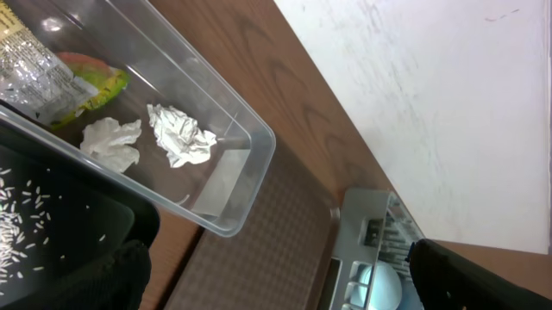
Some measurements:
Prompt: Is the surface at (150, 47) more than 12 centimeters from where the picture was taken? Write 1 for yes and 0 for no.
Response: 1

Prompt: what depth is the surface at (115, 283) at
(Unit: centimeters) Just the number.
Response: 8

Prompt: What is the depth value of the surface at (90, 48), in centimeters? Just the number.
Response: 28

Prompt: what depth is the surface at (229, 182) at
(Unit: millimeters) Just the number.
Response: 336

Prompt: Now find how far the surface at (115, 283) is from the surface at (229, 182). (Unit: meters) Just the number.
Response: 0.26

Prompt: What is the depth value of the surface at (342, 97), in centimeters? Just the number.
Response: 63

